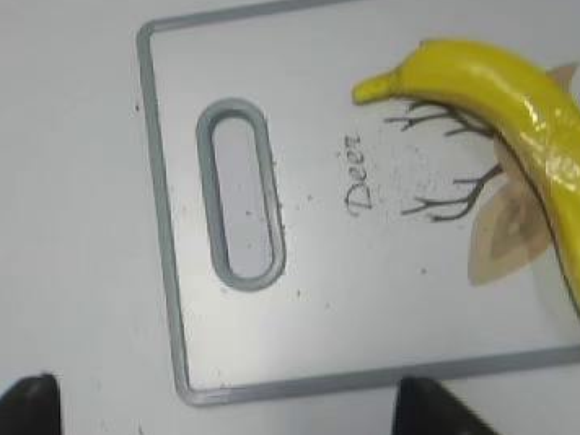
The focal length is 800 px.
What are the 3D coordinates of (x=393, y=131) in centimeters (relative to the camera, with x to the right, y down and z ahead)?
(5.5, -4.7, 44.0)

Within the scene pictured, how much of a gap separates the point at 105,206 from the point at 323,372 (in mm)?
150

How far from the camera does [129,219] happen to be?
43.7 cm

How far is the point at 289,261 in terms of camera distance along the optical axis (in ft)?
1.398

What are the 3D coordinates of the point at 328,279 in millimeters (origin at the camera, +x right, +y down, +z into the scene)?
(20, 33, 424)

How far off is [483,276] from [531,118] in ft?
0.271

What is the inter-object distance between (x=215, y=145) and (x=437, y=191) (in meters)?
0.122

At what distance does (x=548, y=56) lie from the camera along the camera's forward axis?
1.470ft

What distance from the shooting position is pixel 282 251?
42.6 cm

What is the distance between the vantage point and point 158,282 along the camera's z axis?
0.429 meters

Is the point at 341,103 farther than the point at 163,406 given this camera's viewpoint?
Yes

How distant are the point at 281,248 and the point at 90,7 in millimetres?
184

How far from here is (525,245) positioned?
0.426 meters

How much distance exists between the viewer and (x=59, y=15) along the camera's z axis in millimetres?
464

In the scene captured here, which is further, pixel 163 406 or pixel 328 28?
pixel 328 28

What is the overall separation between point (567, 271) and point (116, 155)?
0.243 meters

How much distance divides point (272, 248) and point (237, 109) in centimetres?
8.1

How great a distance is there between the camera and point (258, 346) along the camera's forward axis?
16.42 inches

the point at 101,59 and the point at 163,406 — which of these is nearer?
the point at 163,406

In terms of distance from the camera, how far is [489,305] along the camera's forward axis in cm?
42.0

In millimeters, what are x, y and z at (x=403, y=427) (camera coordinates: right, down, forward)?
(16, 30, 116)
